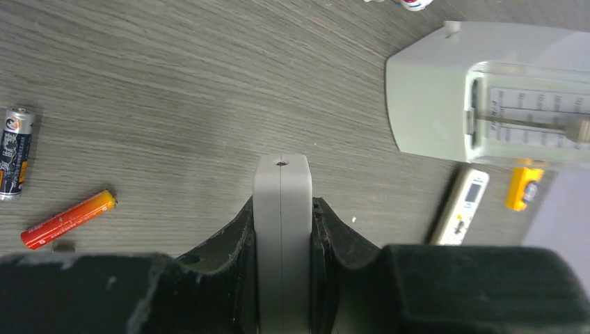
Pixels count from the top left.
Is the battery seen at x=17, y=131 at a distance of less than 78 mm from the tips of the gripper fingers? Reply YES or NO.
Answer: NO
